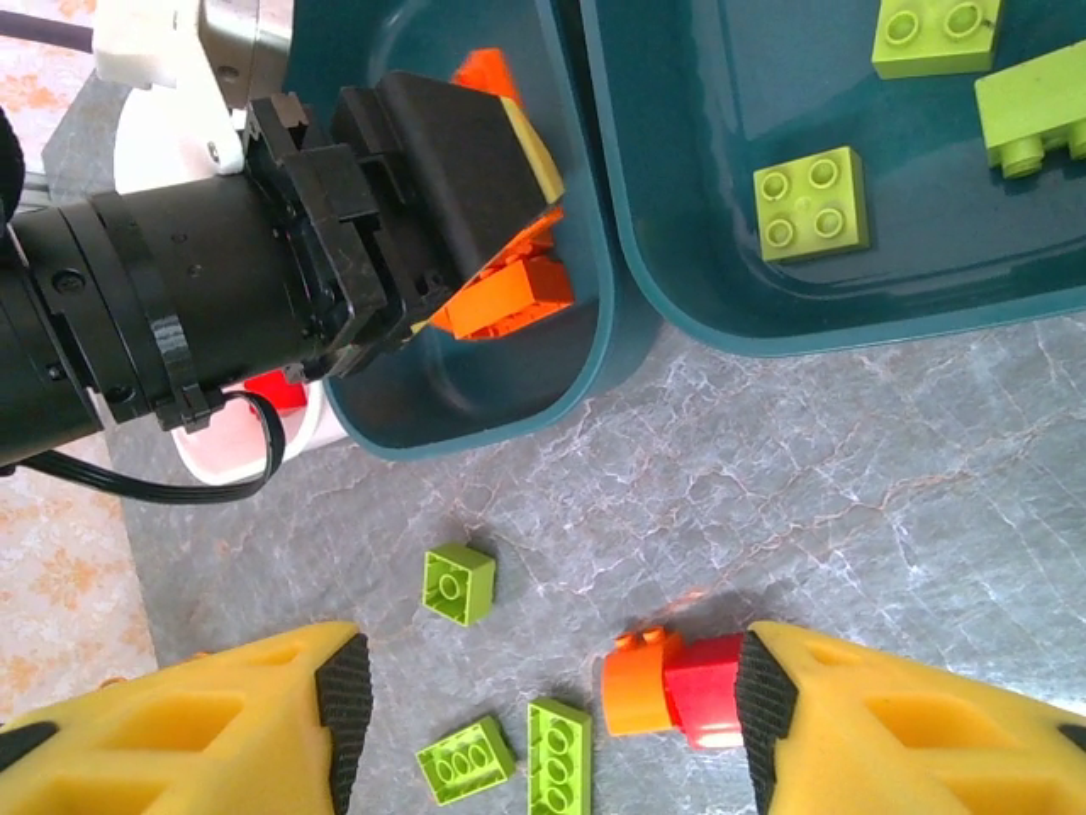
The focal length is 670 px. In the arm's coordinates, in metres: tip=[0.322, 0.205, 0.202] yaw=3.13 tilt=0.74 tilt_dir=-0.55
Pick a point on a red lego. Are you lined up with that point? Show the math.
Red lego: pixel (699, 680)
Going straight down, the gripper lands at: (866, 457)
Gap right in the picture ≈ -0.048 m
Gap up in the picture ≈ -0.087 m
Picture right, in the arm's axes = (cos(yaw), sin(yaw)) = (cos(3.13), sin(3.13)) = (-1.000, 0.012)
Picture up, in the arm's axes = (-sin(yaw), cos(yaw)) = (-0.012, -1.000)
Move = gap right * picture right + gap up * picture up = -0.048 * (-1.000, 0.012) + (-0.087) * (-0.012, -1.000) = (0.049, 0.086) m
Goal = tip + move = (0.322, 0.205) + (0.049, 0.086) = (0.371, 0.291) m
Length of the move = sqrt(0.049^2 + 0.086^2) = 0.099 m
Lined up (within 0.02 m)? 0.099 >= 0.02, so no
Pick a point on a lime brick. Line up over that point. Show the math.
Lime brick: pixel (925, 38)
Going straight down, the gripper lands at: (866, 457)
Gap right in the picture ≈ 0.015 m
Gap up in the picture ≈ 0.132 m
Picture right, in the arm's axes = (cos(yaw), sin(yaw)) = (cos(3.13), sin(3.13)) = (-1.000, 0.012)
Picture up, in the arm's axes = (-sin(yaw), cos(yaw)) = (-0.012, -1.000)
Move = gap right * picture right + gap up * picture up = 0.015 * (-1.000, 0.012) + 0.132 * (-0.012, -1.000) = (-0.017, -0.132) m
Goal = tip + move = (0.322, 0.205) + (-0.017, -0.132) = (0.305, 0.073) m
Length of the move = sqrt((-0.017)^2 + (-0.132)^2) = 0.133 m
Lined up to begin with (within 0.02 m)? 0.133 >= 0.02, so no
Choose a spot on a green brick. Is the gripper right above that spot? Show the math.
Green brick: pixel (811, 202)
Going straight down, the gripper lands at: (866, 457)
Gap right in the picture ≈ -0.016 m
Gap up in the picture ≈ 0.088 m
Picture right, in the arm's axes = (cos(yaw), sin(yaw)) = (cos(3.13), sin(3.13)) = (-1.000, 0.012)
Picture up, in the arm's axes = (-sin(yaw), cos(yaw)) = (-0.012, -1.000)
Move = gap right * picture right + gap up * picture up = -0.016 * (-1.000, 0.012) + 0.088 * (-0.012, -1.000) = (0.015, -0.088) m
Goal = tip + move = (0.322, 0.205) + (0.015, -0.088) = (0.337, 0.117) m
Length of the move = sqrt(0.015^2 + (-0.088)^2) = 0.089 m
Lined up (within 0.02 m)? 0.089 >= 0.02, so no
